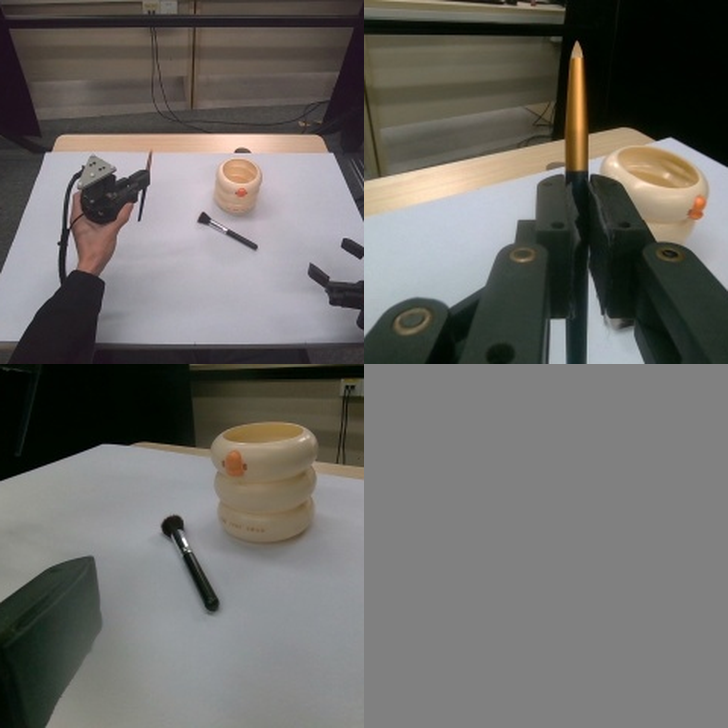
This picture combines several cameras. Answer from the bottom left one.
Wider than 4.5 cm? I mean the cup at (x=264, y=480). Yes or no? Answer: Yes
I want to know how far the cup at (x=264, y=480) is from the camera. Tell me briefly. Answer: Looking through the camera, the cup at (x=264, y=480) is about 290 mm away.
